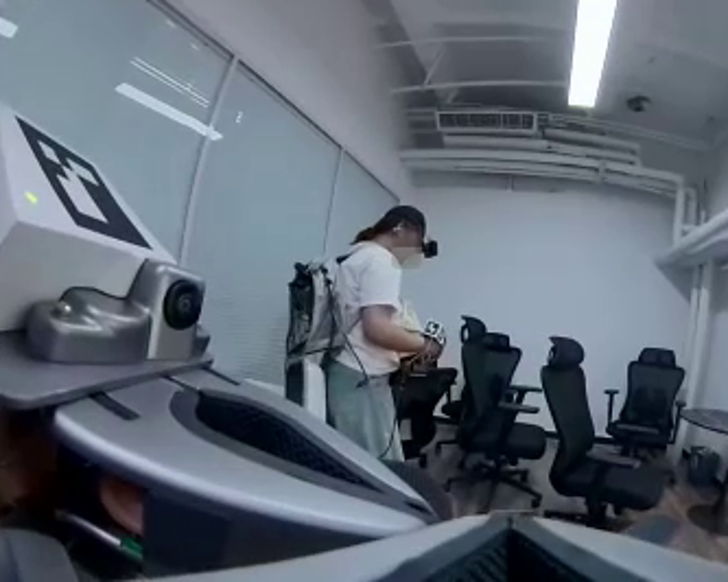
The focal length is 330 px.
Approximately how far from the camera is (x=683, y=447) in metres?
1.901

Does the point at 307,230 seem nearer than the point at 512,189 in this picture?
Yes

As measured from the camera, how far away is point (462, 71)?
9.722 feet

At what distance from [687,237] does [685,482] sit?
2.203 m

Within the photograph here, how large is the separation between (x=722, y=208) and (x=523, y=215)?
2.017 metres

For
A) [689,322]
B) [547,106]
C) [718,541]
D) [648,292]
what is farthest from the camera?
[547,106]

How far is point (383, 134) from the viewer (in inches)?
131.97

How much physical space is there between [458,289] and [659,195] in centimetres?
243.9

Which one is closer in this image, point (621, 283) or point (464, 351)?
point (464, 351)

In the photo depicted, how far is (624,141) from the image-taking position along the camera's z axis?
8.067ft

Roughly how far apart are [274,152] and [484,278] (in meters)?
2.274

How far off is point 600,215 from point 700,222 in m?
1.068

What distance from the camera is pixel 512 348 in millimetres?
2756

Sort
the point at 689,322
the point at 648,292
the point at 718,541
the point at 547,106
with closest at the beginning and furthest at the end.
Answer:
1. the point at 718,541
2. the point at 689,322
3. the point at 648,292
4. the point at 547,106

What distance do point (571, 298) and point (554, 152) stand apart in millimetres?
1478

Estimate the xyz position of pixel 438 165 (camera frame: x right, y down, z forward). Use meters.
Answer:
(0.708, -1.340, 3.453)

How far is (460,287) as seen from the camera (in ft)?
11.410

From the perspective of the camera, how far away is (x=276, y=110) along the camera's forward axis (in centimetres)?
218.2

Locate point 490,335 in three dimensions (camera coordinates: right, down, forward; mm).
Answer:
(1125, 392, 2844)

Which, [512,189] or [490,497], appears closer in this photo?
[490,497]

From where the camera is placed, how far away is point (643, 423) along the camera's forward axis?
6.617 ft

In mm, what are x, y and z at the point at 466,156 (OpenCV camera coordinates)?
(938, -1377, 3199)

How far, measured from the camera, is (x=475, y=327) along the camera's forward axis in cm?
217.2
